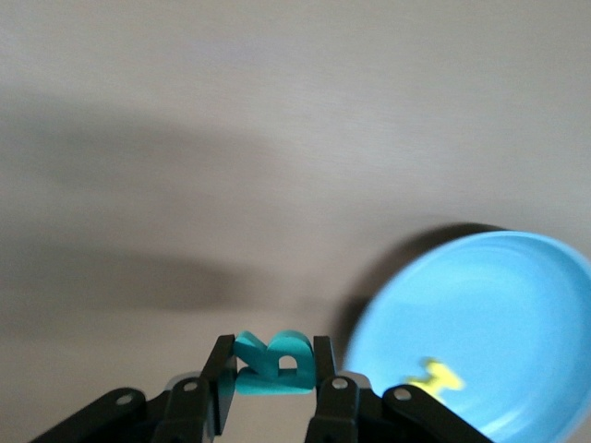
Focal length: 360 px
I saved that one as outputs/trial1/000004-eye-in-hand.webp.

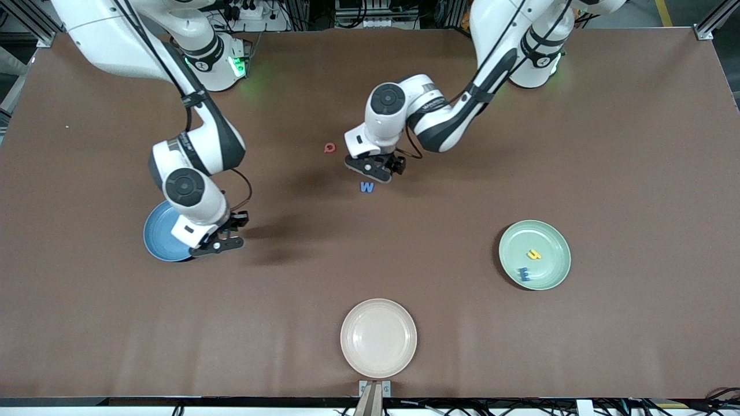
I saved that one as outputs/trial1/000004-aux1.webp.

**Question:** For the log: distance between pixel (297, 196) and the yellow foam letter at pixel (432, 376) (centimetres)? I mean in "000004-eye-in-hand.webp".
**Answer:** 16.6 cm

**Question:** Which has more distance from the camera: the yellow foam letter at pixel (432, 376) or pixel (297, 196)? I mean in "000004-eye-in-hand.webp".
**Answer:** the yellow foam letter at pixel (432, 376)

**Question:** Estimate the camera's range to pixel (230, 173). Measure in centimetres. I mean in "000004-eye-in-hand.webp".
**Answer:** 21.1 cm

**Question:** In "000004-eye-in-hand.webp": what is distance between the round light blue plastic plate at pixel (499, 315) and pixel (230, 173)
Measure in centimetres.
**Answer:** 21.6 cm

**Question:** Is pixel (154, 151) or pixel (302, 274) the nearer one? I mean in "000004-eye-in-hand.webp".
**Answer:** pixel (154, 151)

